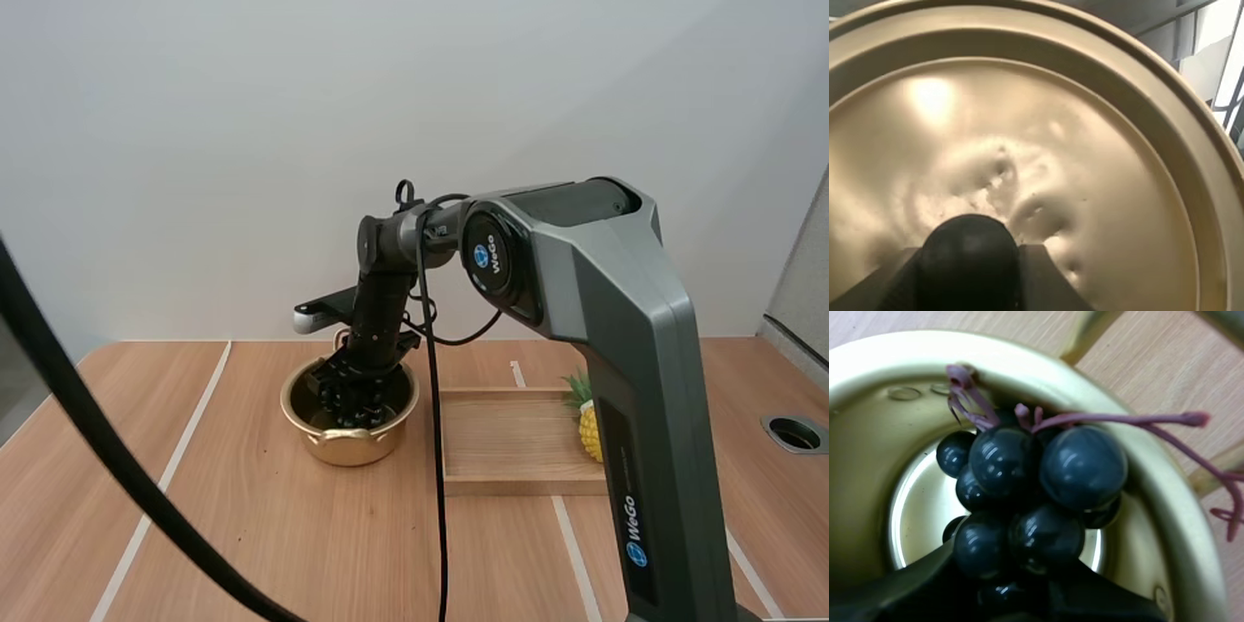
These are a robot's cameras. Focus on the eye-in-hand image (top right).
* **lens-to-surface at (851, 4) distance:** 2.31 metres
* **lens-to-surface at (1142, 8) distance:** 2.15 metres
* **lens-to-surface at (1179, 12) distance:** 2.23 metres
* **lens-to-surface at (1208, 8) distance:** 2.28 metres
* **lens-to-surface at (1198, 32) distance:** 2.45 metres
